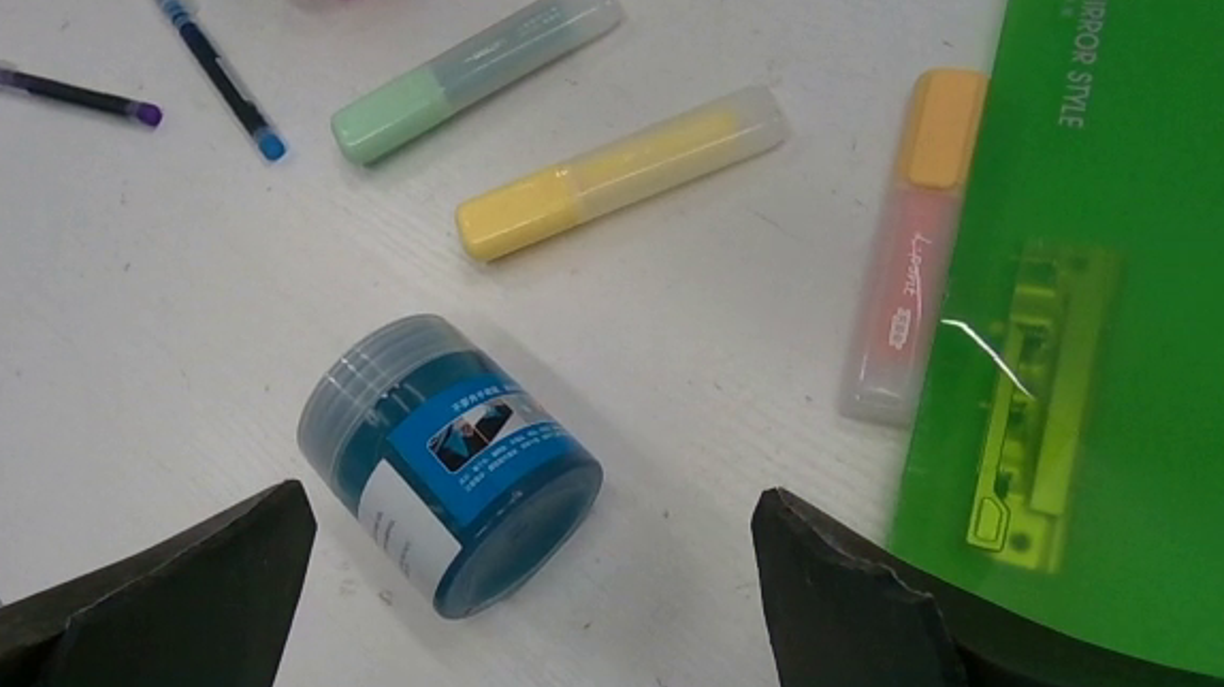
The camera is 10.6 inches above the tabletop.
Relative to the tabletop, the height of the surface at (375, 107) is 0.7 inches.
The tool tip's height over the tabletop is 5.0 inches.
